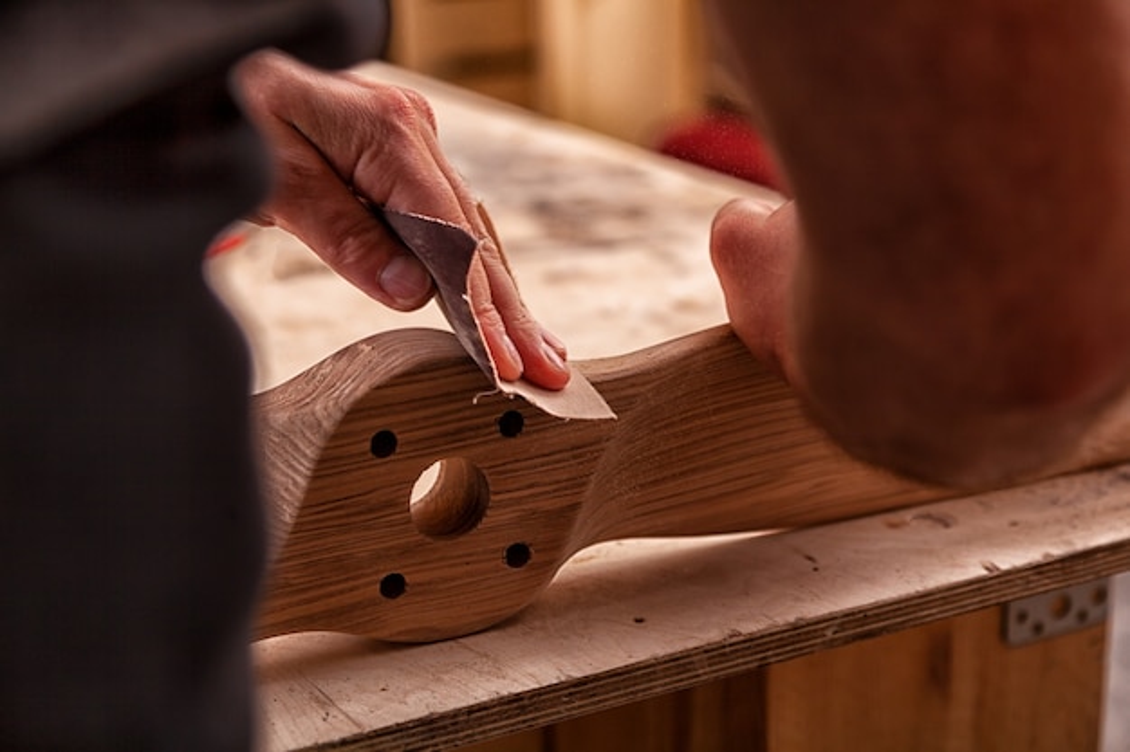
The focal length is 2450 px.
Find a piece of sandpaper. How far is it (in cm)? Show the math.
Location: (461, 314)
Endpoints: (385, 208), (576, 419)
Size in pixels = √((576 − 385)² + (419 − 208)²) = 285 px
Actual size ≈ 11.2 cm
Distance = focal length × actual size / size in pixels = 2450 × 11.2 / 285 = 96.3 cm
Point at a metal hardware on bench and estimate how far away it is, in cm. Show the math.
Location: (1056, 612)
Endpoints: (1004, 630), (1109, 596)
Size in pixels = √((1109 − 1004)² + (630 − 596)²) = 110 px
Actual size ≈ 5.2 cm
Distance = focal length × actual size / size in pixels = 2450 × 5.2 / 110 = 115.8 cm
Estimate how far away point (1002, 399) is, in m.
0.721
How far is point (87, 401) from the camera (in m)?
0.676
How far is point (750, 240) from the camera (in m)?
0.987
